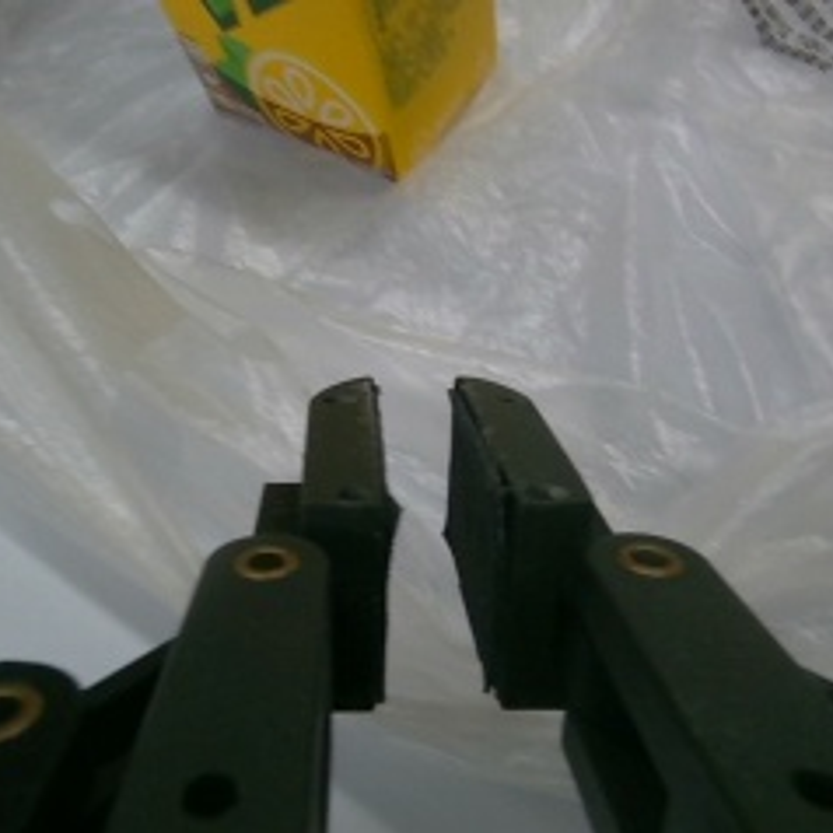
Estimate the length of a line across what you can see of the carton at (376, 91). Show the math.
Real size ≈ 6.5 cm
Edges: (211, 91), (477, 91)
Apparent size = 477 − 211 = 266 px
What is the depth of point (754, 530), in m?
0.13
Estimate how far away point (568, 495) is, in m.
0.08
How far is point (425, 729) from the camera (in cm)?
12.8
